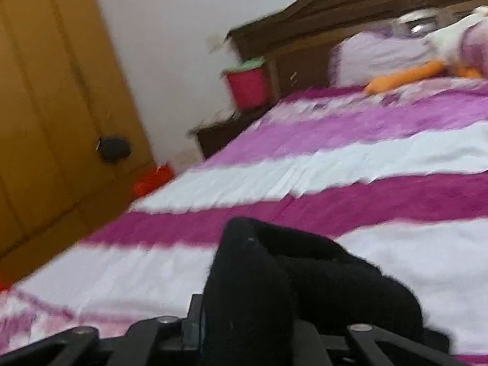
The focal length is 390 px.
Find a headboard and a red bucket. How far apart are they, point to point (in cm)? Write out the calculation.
Headboard: at (295, 40), depth ≈ 190.1 cm
Red bucket: at (246, 79), depth ≈ 198.0 cm
Difference in the image plane ≈ 33.8 cm
Depth difference = 198.0 − 190.1 = 7.9 cm
Total distance = √(difference in the image plane² + depth difference²) = √(33.8² + 7.9²) = 34.7 cm
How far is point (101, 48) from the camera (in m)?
2.459
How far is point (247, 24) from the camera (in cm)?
200.4
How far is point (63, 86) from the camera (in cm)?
218.2
